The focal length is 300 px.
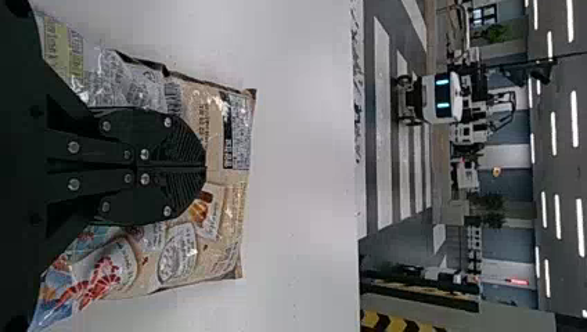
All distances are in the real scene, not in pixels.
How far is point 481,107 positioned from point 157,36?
10.071 m

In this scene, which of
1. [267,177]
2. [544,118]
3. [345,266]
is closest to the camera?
[267,177]

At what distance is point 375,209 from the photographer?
301.0 centimetres

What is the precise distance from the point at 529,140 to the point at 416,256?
451.05 inches

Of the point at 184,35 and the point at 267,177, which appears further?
the point at 267,177

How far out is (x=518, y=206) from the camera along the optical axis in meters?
12.494

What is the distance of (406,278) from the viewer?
244.1 cm

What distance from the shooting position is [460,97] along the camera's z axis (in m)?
3.616

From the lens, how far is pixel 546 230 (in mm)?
9880

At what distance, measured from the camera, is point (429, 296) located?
6.416 feet

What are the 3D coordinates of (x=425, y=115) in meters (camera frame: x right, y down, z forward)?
(1.563, -0.605, 3.678)

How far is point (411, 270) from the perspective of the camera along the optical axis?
378.1 centimetres

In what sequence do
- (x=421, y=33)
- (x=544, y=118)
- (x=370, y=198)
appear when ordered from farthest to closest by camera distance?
(x=544, y=118) → (x=421, y=33) → (x=370, y=198)

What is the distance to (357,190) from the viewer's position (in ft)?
8.560

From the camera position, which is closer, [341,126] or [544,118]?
[341,126]

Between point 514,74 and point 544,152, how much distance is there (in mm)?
6293

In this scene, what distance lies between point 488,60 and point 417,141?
10.904m

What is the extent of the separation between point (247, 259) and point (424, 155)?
5609 mm

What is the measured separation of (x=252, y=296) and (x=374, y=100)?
2.995m

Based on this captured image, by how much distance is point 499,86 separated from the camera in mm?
11357

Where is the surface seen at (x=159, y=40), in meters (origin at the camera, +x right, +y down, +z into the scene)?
(-0.110, -0.099, 0.238)

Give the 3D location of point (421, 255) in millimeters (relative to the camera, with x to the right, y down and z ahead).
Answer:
(2035, 1497, 4942)

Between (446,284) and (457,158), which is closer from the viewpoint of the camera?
(446,284)
